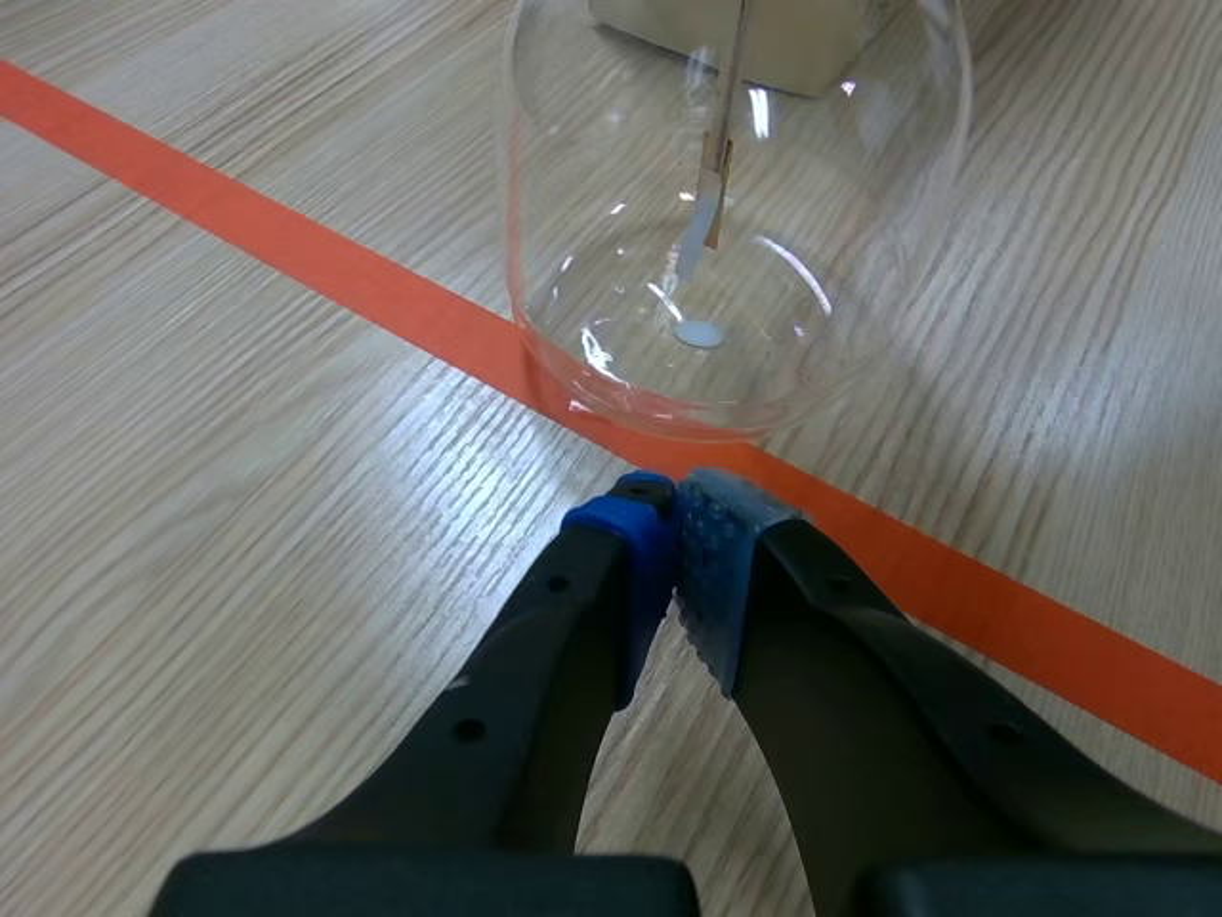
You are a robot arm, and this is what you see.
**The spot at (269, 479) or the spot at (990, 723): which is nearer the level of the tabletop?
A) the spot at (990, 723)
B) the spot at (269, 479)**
B

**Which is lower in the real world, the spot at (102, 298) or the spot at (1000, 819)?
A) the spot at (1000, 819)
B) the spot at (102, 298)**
B

